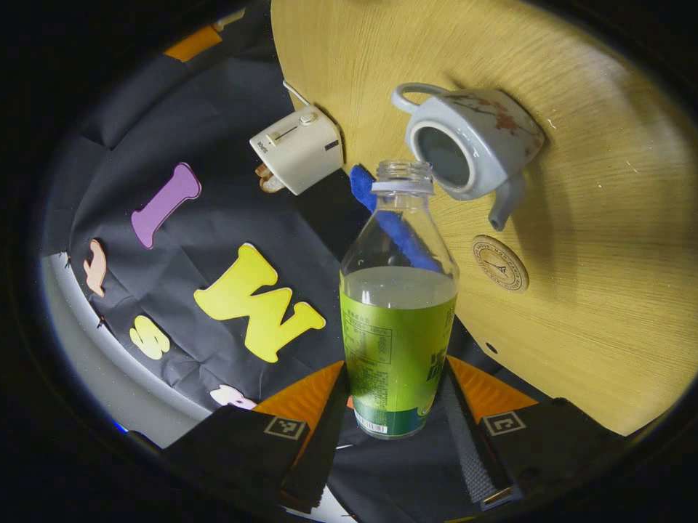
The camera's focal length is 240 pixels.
the spot at [407, 187] distance to camera (inches): 3.9
the spot at [380, 363] camera distance (inches): 3.8
the spot at [238, 334] distance to camera (inches): 25.7
the spot at [432, 255] depth (from camera) (inches): 3.8
d(the spot at [280, 172], the spot at [238, 334]) (inches): 22.1
greater camera distance (the spot at [571, 203], the spot at [280, 172]): spot at [280, 172]
depth to the spot at [402, 244] (inches): 3.8
true distance the spot at [380, 363] to the spot at [407, 187] (inches): 3.6
